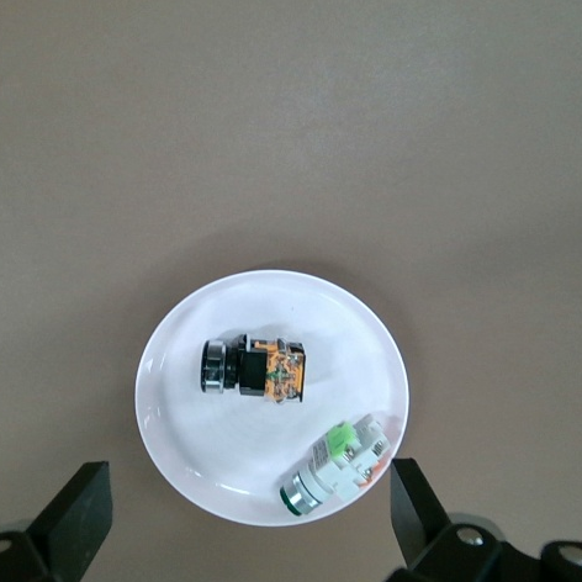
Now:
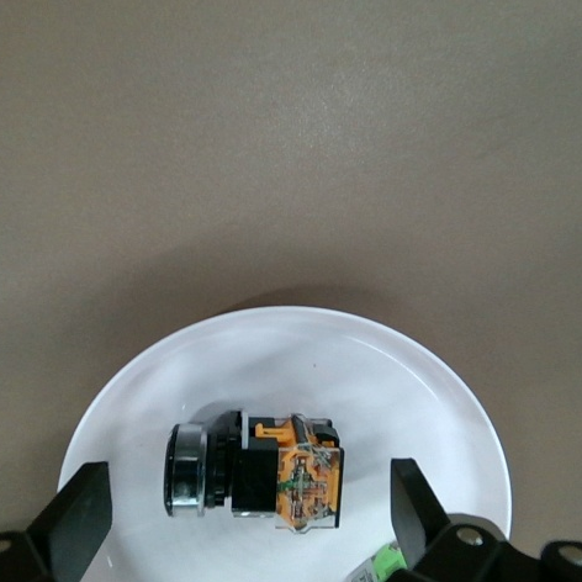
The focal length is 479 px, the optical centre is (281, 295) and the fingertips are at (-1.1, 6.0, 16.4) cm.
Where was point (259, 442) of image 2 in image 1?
[256, 349]
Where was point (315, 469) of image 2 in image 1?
[288, 366]
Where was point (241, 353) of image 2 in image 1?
[247, 299]
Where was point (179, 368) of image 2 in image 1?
[209, 307]
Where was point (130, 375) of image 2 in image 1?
[178, 311]
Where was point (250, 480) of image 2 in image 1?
[251, 370]
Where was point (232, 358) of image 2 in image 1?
[242, 302]
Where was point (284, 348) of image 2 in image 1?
[274, 297]
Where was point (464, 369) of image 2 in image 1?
[387, 315]
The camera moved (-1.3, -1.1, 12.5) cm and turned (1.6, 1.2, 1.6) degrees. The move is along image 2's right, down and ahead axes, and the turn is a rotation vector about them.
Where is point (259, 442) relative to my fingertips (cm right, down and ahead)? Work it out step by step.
Same point in image 1: (256, 349)
Lens distortion: small
With the camera's turn undone = (256, 349) rotated by (-1.6, -1.2, -1.6) degrees = (248, 363)
Parallax in y = 363 − 442 = -79 px
Pixels from centre = 363 − 295 = 68 px
Depth = (focal length × move down − pixels from centre × move ahead) ÷ parallax = (479 × (-1.1) − 68 × 12.5) ÷ (-79) = (-526.9 − 850) ÷ (-79) = -1376.9 ÷ (-79) = 17.4 cm
Right of the camera = (x − centre x) × depth ÷ focal length = (259 − 281) × 17.4 ÷ 479 = -0.8 cm
Down from the camera = (y − centre y) × depth ÷ focal length = (442 − 295) × 17.4 ÷ 479 = 5.3 cm
Offset = (right, down, depth) − fingertips = (-0.8, 5.3, 17.4) − (-1.1, 6.0, 16.4) = (0.3, -0.7, 1.0) cm
Is that point where the fingertips would close? maybe
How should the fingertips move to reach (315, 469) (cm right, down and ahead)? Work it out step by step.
Same point in image 1: (288, 366)
Lens distortion: small
With the camera's turn undone = (288, 366) rotated by (-1.6, -1.2, -1.6) degrees = (280, 380)
Parallax in y = 380 − 469 = -89 px
Pixels from centre = 380 − 295 = 85 px
Depth = (focal length × move down − pixels from centre × move ahead) ÷ parallax = (479 × (-1.1) − 85 × 12.5) ÷ (-89) = (-526.9 − 1062.5) ÷ (-89) = -1589.4 ÷ (-89) = 17.9 cm
Right of the camera = (x − centre x) × depth ÷ focal length = (315 − 281) × 17.9 ÷ 479 = 1.3 cm
Down from the camera = (y − centre y) × depth ÷ focal length = (469 − 295) × 17.9 ÷ 479 = 6.5 cm
Offset = (right, down, depth) − fingertips = (1.3, 6.5, 17.9) − (-1.1, 6.0, 16.4) = (2.4, 0.5, 1.5) cm
Is that point where the fingertips would close? maybe
